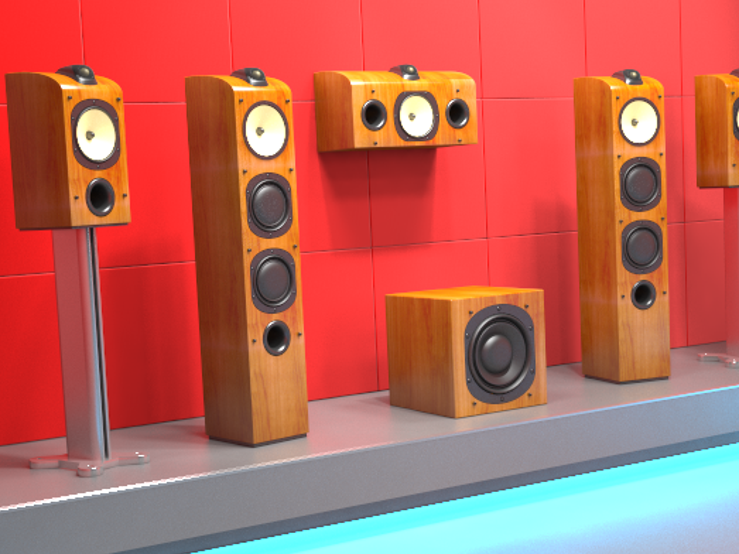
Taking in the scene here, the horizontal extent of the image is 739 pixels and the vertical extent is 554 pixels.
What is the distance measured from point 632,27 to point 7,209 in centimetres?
258

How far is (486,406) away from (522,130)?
1265 millimetres

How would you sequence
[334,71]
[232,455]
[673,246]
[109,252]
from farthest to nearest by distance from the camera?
[673,246] > [334,71] > [109,252] > [232,455]

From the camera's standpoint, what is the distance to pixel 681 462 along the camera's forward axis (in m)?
4.19

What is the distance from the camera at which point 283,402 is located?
3.52m

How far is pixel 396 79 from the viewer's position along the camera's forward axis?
4.10 m

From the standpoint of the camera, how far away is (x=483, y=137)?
180 inches

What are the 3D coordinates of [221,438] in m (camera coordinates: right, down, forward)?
(-0.43, 0.46, 3.57)

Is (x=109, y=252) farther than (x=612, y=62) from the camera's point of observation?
No

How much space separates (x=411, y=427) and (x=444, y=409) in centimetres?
19

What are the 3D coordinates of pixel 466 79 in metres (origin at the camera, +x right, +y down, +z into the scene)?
(0.32, -0.66, 4.25)

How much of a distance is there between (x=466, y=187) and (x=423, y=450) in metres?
1.33

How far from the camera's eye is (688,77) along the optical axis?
5128mm

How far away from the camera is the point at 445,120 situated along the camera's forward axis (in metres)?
4.19

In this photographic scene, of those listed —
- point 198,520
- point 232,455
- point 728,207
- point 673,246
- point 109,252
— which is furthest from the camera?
point 673,246

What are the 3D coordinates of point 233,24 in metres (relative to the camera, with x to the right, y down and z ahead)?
(-0.43, -0.80, 4.01)

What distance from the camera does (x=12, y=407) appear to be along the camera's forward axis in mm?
3636

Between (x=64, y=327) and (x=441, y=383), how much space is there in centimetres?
117

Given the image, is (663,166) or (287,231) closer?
(287,231)

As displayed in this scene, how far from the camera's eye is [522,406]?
3.91 metres

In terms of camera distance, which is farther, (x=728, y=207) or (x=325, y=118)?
(x=728, y=207)

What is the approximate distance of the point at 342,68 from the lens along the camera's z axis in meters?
4.23

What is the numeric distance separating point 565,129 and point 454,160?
1.75ft
